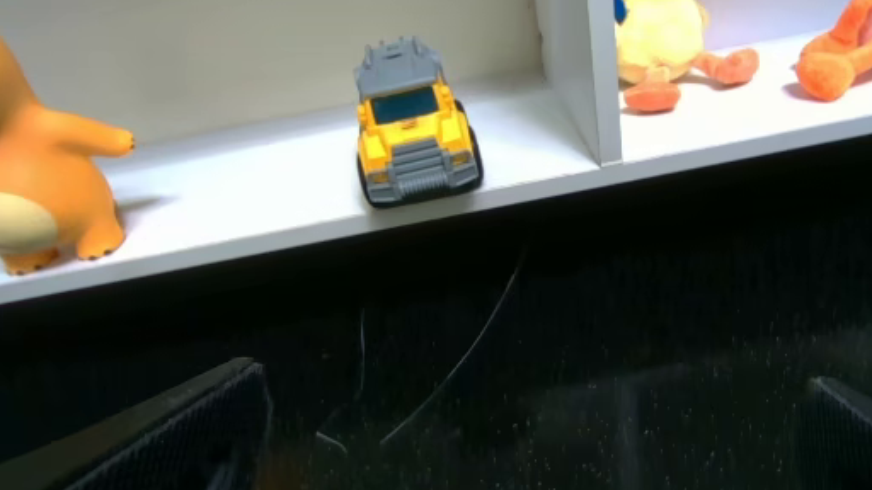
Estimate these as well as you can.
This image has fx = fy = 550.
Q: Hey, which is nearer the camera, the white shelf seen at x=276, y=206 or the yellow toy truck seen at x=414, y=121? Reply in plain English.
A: Weighing the white shelf seen at x=276, y=206 against the yellow toy truck seen at x=414, y=121 for camera distance, the nearer is the yellow toy truck.
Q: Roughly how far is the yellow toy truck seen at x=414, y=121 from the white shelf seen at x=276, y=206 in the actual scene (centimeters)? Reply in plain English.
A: The segment joining the yellow toy truck seen at x=414, y=121 and the white shelf seen at x=276, y=206 has a length of 10.7 centimeters.
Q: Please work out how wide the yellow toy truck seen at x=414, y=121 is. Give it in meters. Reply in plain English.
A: A grasp on the yellow toy truck seen at x=414, y=121 requires a jaw opening of about 0.053 meters.
